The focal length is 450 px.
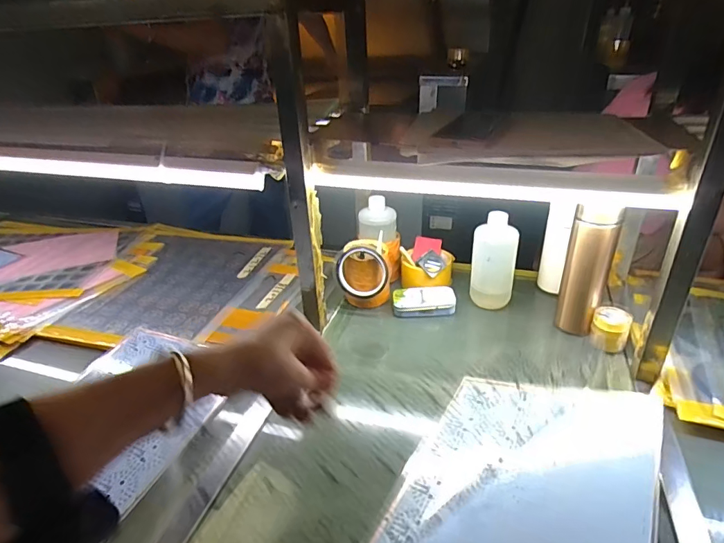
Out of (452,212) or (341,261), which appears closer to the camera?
(341,261)

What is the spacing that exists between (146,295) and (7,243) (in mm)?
592

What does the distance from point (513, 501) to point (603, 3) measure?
2469 millimetres

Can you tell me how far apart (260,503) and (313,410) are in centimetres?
18.0

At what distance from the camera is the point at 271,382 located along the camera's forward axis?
1.182ft

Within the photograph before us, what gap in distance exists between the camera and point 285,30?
0.549 metres

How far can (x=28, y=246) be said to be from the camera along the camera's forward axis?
3.794 feet

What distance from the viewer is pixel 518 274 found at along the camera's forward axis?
90.9 centimetres

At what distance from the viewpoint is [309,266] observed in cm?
71.3

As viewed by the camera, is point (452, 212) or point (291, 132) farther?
point (452, 212)

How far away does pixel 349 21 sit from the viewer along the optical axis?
0.777 m

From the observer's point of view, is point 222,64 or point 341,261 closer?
point 341,261

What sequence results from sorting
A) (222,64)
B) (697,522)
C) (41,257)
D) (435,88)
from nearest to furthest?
1. (697,522)
2. (41,257)
3. (222,64)
4. (435,88)

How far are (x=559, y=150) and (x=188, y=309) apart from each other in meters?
0.682

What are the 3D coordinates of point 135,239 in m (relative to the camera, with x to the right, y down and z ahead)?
(-0.568, -0.081, 1.125)

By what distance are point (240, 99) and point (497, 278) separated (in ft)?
3.957

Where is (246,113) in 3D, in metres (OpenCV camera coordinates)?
(-0.519, -0.713, 2.026)

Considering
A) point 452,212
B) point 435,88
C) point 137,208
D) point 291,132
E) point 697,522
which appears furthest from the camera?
point 137,208

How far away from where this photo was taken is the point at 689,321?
2.484ft

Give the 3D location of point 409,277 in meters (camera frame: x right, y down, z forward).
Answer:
(0.092, 0.011, 0.874)

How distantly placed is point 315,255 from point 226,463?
0.319 m

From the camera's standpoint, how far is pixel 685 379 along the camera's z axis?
0.631m

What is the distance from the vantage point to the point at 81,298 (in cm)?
91.0
